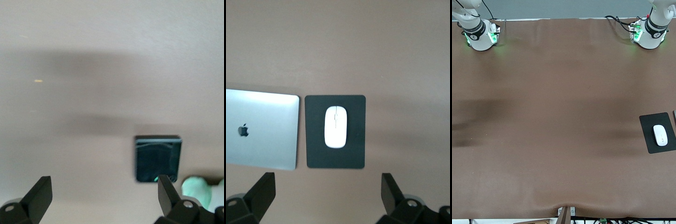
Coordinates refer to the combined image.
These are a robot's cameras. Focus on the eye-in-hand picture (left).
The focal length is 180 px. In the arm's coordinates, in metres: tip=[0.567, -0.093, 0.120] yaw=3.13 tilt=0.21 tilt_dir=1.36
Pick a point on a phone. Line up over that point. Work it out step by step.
Phone: at (157, 157)
Where the gripper would land: (112, 126)
Error right in the picture ≈ 0.072 m
Error up in the picture ≈ -0.048 m
Picture right, in the arm's axes = (cos(yaw), sin(yaw)) = (cos(3.13), sin(3.13)) = (-1.000, 0.012)
Picture up, in the arm's axes = (-sin(yaw), cos(yaw)) = (-0.012, -1.000)
Move = error right × picture right + error up × picture up = 0.072 × (-1.000, 0.012) + (-0.048) × (-0.012, -1.000) = (-0.071, 0.049) m
New position = tip + move = (0.567, -0.093) + (-0.071, 0.049) = (0.496, -0.044) m
Length of the move = √((-0.071)² + 0.049²) = 0.086 m
Lined up before moving (within 0.02 m)? 0.086 ≥ 0.02, so no
